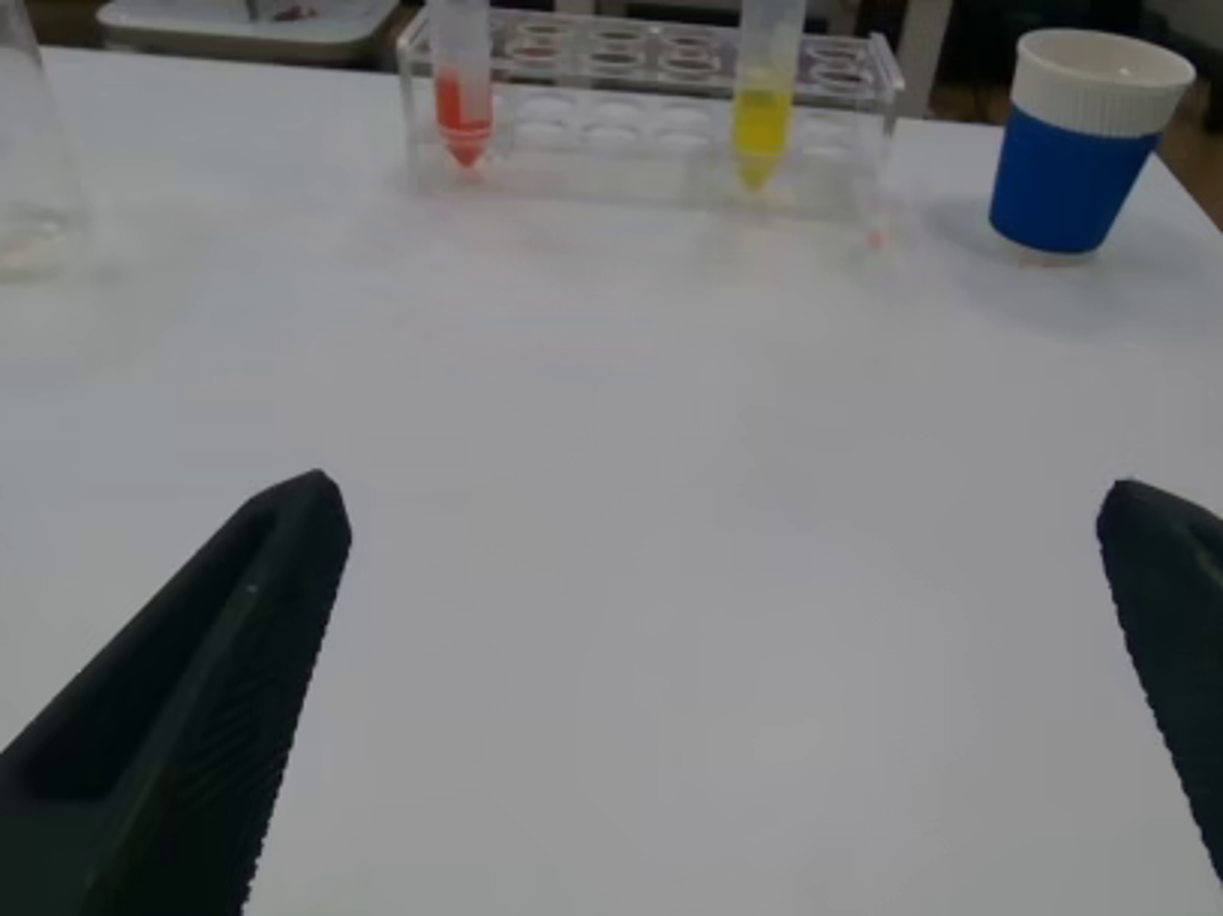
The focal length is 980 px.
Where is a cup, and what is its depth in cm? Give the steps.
Position in the image: (1101, 85)
Edge pixels: (1007, 131), (1146, 156)
Size in the image = sqrt((1146 - 1007)^2 + (156 - 131)^2) = 141 px
Real size ≈ 6.3 cm
Depth = focal length * real size / size in the image = 980 * 6.3 / 141 = 43.8 cm
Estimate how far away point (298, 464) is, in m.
0.347
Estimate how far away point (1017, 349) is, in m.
0.430
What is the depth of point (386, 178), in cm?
51.9
